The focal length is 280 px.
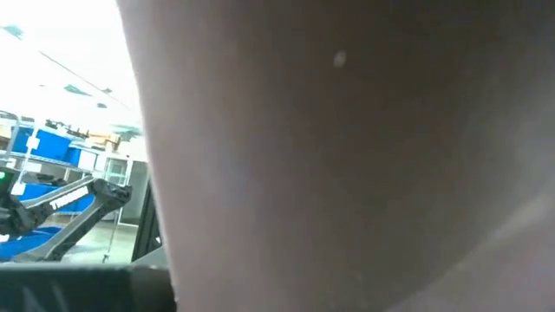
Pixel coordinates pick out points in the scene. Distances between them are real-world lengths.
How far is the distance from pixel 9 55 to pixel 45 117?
1.851ft

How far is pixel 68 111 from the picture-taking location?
107.19 inches

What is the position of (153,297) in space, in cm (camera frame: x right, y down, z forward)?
(-1.8, 2.0, 4.1)

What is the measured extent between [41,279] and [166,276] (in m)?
0.016

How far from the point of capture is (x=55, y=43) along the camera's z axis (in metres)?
2.239

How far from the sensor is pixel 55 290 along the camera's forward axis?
0.117ft

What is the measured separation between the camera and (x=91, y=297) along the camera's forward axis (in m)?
0.036

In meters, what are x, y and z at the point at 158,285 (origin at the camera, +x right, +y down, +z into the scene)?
(-0.018, 0.019, 0.041)

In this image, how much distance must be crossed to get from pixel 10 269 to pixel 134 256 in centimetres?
68.8

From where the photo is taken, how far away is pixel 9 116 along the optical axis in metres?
2.434

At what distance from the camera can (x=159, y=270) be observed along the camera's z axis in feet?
0.139

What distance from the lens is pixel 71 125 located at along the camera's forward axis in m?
2.731

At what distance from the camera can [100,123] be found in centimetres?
291.0

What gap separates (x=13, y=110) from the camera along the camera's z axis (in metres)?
2.468

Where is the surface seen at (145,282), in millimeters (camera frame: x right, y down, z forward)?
(-18, 17, 38)
